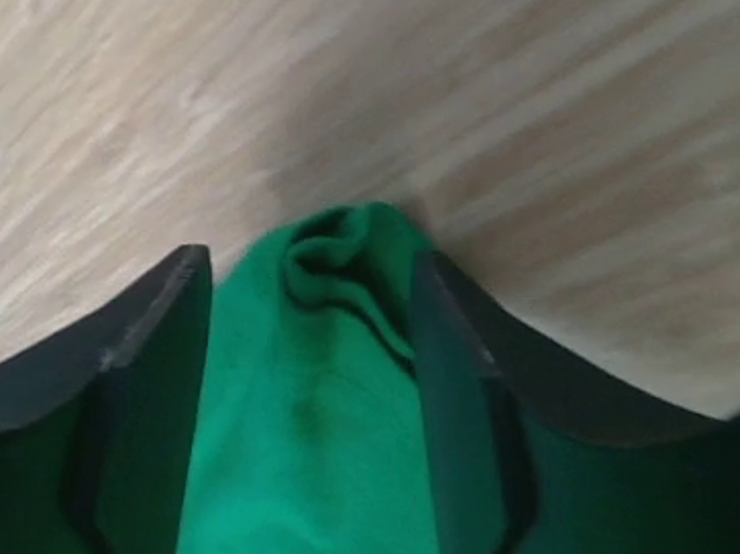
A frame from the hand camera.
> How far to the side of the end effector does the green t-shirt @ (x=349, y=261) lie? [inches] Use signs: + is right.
+0.3
